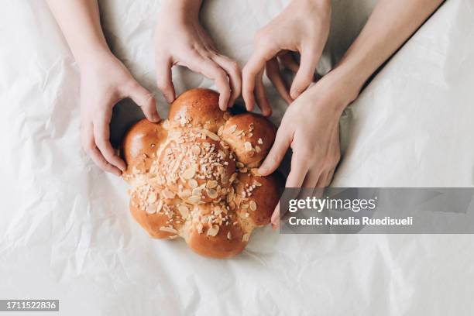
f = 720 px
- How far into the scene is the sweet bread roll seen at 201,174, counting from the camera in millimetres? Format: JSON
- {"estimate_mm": 784}
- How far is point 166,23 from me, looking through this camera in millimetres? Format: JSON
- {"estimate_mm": 858}
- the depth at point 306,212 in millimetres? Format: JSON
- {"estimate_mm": 827}
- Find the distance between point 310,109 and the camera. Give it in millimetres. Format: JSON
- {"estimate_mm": 792}
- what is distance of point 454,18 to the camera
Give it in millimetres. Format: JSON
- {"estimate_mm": 786}
